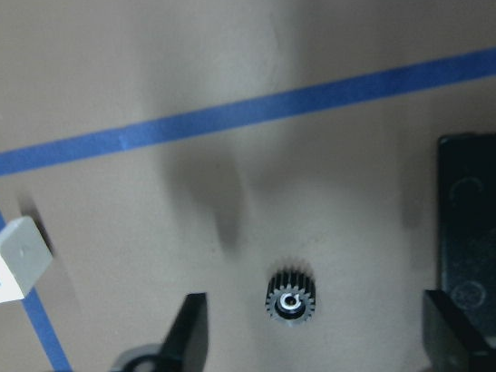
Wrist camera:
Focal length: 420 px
The approach depth from the fingertips to the small dark bearing gear is about 2.2 cm.
